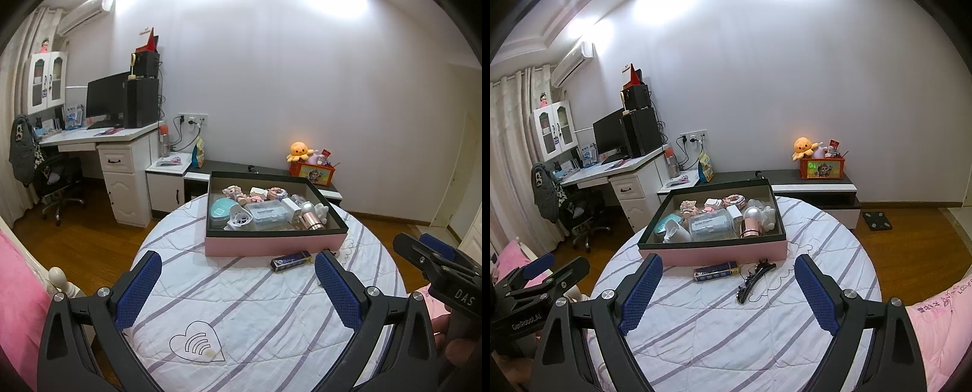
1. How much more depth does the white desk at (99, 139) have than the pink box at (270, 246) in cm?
62.6 centimeters
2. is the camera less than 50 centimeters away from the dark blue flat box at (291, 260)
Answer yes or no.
yes
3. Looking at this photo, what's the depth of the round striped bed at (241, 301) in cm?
24.1 centimeters
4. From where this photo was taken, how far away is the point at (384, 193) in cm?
157.7 centimeters
